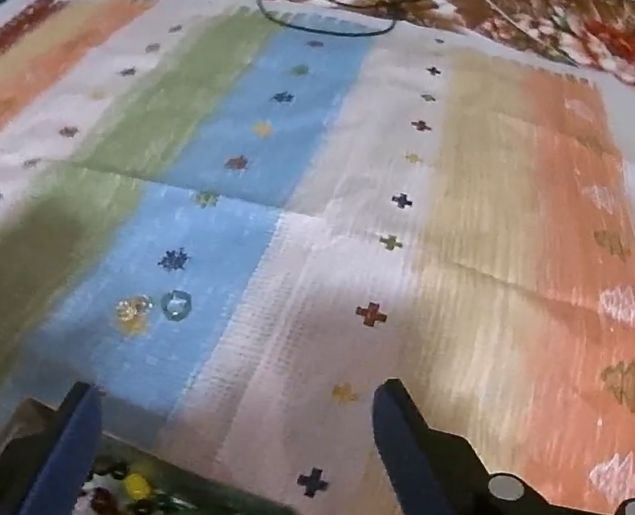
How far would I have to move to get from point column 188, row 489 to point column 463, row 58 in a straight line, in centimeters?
56.7 cm

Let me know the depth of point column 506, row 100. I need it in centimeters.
50.6 cm

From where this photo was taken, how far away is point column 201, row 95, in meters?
0.477 m

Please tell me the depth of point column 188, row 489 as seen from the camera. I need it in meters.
0.197 m

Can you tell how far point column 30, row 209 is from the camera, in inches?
14.1 in

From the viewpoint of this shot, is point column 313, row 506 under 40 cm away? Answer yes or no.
Yes

